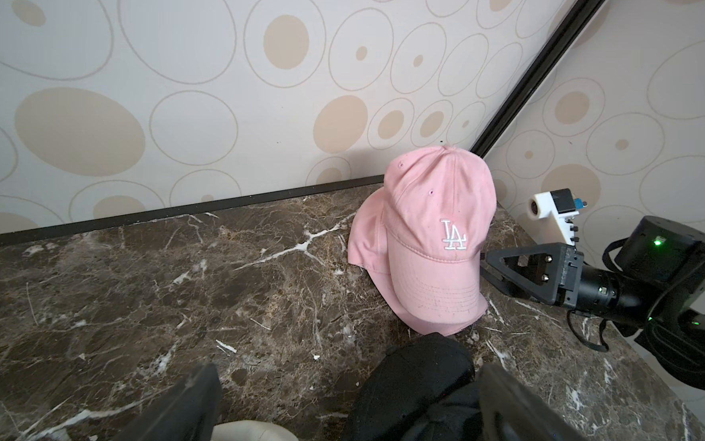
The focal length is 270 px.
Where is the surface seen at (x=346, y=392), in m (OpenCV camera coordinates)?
(-0.007, 0.187, 0.309)

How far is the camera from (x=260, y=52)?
326 millimetres

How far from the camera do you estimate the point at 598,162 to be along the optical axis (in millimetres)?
547

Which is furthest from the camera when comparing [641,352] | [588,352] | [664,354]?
[641,352]

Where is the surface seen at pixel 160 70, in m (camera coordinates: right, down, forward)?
(-0.210, -0.153, 0.291)

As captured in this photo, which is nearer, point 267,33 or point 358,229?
point 267,33

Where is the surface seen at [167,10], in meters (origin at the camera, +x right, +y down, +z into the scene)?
(-0.180, -0.191, 0.259)

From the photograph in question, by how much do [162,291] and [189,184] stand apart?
0.526ft

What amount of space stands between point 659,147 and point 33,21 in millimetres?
843

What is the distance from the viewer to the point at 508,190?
70.0cm

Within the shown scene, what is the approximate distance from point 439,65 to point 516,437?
0.519 meters

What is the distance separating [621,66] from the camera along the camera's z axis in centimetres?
49.9

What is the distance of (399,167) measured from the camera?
34.9 centimetres

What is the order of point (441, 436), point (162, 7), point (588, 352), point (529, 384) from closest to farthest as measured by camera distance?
point (441, 436) → point (162, 7) → point (529, 384) → point (588, 352)

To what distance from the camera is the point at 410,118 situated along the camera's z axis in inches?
21.32

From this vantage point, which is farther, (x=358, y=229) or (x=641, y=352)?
(x=641, y=352)

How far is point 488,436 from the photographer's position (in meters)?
0.089

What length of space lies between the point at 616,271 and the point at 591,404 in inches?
8.07

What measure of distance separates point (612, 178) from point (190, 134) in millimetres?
745

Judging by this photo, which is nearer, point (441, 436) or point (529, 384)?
point (441, 436)

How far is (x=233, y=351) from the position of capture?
299mm

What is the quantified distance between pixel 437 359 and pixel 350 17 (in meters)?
0.399

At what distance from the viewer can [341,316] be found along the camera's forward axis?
1.191ft
